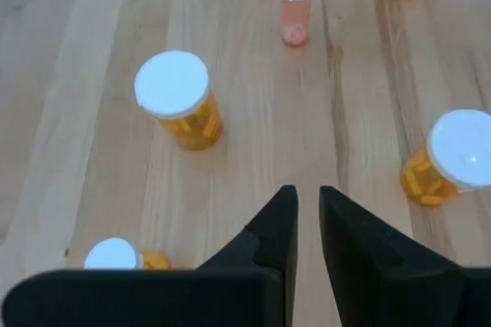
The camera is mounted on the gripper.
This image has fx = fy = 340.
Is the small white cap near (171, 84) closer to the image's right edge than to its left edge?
no
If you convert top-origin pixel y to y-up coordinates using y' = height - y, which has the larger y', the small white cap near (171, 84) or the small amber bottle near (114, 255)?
the small white cap
